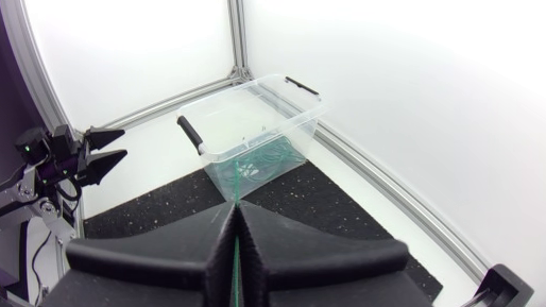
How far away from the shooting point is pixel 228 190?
502mm

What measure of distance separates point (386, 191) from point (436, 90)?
0.27m

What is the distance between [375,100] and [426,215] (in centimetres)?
29.1

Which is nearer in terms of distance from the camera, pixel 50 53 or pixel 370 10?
pixel 370 10

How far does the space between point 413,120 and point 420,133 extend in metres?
0.03

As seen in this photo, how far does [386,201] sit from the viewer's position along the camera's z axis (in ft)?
1.76

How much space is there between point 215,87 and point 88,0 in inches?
22.68

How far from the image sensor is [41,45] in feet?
1.38

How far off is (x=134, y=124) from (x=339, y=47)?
0.71 meters

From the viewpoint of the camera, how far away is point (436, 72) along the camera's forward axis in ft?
1.19

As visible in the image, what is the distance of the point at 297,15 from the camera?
0.59 meters

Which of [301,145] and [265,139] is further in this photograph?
[301,145]

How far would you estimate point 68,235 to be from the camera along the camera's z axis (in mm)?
383

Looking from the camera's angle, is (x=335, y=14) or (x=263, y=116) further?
(x=263, y=116)

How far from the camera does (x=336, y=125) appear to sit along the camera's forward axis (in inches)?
26.51

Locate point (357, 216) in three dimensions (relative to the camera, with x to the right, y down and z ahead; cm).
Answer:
(18.7, 13.7, 49.6)

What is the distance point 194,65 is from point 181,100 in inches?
5.60

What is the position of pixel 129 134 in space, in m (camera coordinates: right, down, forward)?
(-0.491, -0.063, 0.723)

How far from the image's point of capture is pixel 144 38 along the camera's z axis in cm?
64.9

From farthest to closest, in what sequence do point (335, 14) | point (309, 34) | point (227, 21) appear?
1. point (227, 21)
2. point (309, 34)
3. point (335, 14)

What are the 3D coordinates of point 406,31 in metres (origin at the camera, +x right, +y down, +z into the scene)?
(0.269, -0.229, 0.375)

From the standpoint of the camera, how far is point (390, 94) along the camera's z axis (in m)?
0.48

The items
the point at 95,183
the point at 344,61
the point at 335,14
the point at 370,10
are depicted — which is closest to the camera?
the point at 95,183
